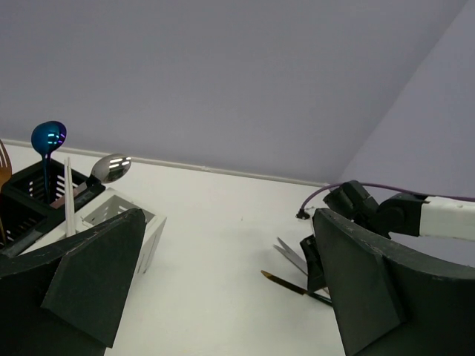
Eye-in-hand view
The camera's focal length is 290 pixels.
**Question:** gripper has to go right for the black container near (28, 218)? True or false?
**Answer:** False

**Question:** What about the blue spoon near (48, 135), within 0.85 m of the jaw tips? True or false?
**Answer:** True

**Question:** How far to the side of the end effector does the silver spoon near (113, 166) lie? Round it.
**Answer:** 0.20 m left

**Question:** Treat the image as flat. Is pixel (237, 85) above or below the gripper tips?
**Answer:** Above

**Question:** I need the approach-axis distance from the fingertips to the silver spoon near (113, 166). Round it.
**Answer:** 0.23 m

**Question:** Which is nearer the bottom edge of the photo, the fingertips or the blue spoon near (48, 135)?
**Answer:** The fingertips

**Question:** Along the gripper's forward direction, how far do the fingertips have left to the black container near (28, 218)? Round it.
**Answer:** 0.13 m

